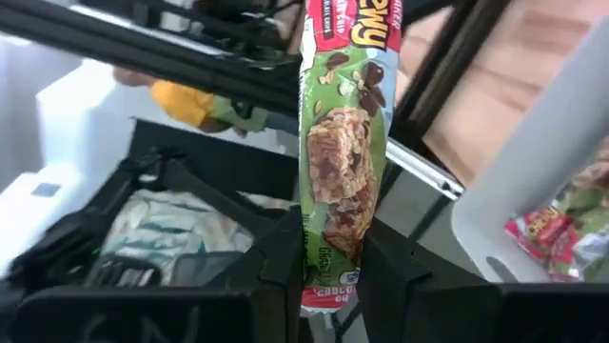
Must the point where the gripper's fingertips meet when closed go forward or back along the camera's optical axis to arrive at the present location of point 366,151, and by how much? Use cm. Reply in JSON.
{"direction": "back", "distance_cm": 2.0}

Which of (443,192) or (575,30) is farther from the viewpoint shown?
(443,192)

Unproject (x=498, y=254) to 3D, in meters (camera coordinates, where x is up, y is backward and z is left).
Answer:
(-0.069, -0.248, -0.158)

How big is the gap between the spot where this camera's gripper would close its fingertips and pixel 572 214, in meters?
0.218

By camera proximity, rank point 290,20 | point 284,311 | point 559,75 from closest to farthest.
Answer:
point 284,311 → point 559,75 → point 290,20

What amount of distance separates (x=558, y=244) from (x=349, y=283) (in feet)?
0.728

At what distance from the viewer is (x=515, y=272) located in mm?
235

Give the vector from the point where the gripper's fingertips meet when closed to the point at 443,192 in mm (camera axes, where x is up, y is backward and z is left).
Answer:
(-11, -262, -160)

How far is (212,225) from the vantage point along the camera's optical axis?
7.955ft

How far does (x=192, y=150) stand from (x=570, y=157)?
2.851 meters

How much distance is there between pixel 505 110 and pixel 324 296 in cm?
33.7

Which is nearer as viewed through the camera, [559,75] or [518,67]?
[559,75]

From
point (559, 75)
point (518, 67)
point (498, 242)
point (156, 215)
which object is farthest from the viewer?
point (156, 215)

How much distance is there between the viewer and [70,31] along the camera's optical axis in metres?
0.315

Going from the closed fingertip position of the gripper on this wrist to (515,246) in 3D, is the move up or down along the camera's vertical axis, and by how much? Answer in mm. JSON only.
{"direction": "down", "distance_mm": 47}

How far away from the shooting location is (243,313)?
35 mm

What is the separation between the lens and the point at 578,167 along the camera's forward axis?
23.1cm

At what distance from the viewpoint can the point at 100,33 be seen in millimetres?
321

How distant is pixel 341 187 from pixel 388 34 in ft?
0.160

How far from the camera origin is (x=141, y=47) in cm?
33.1

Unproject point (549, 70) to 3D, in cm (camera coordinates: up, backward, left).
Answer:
(9.5, -29.8, -24.0)

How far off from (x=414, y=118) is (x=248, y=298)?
458mm

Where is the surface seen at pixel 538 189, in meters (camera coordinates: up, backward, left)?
(-0.016, -0.244, -0.187)

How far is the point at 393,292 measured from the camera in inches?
2.59

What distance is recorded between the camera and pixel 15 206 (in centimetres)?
282.3

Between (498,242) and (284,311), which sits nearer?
(284,311)

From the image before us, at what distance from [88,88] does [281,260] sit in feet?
11.874
